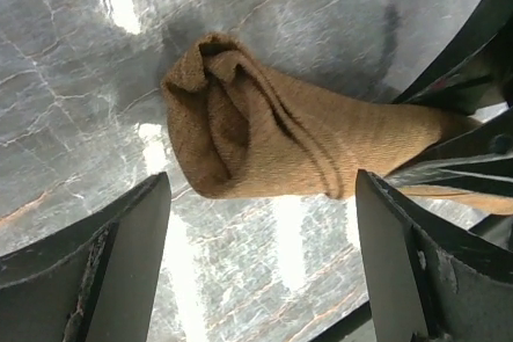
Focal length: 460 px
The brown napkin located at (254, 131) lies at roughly 175mm from the camera.
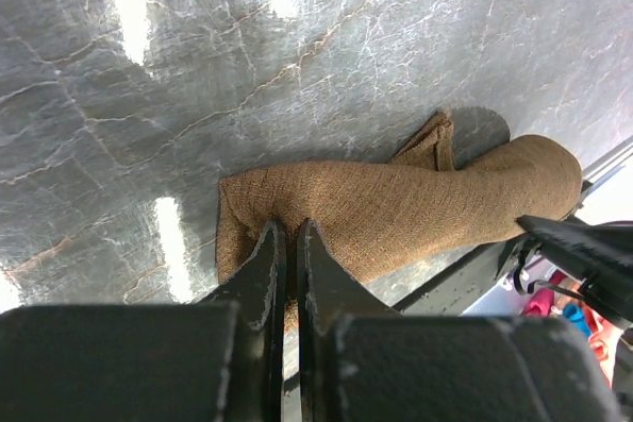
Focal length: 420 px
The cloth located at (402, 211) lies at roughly 177mm from the camera.
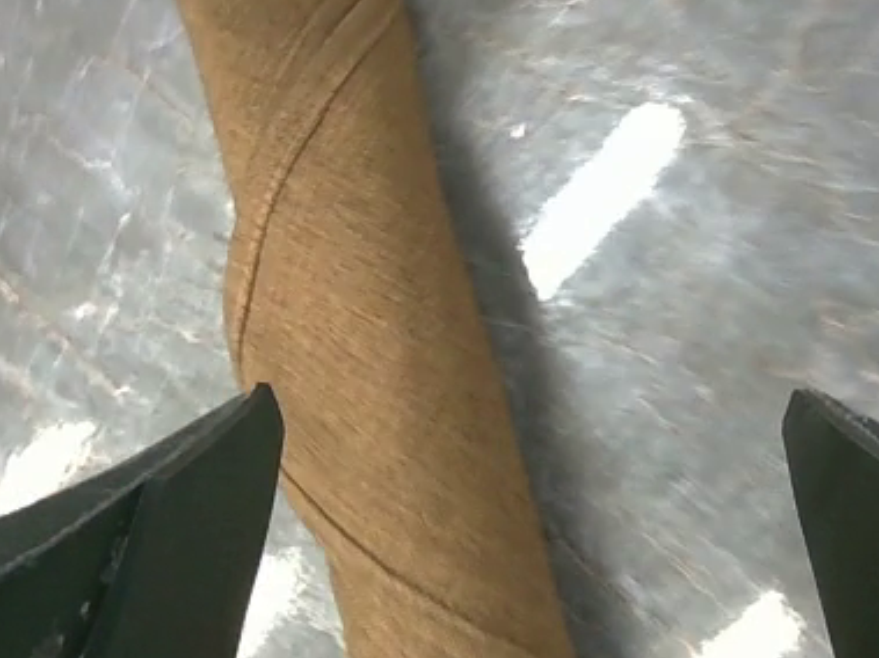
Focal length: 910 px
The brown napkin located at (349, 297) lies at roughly 221mm from the camera.
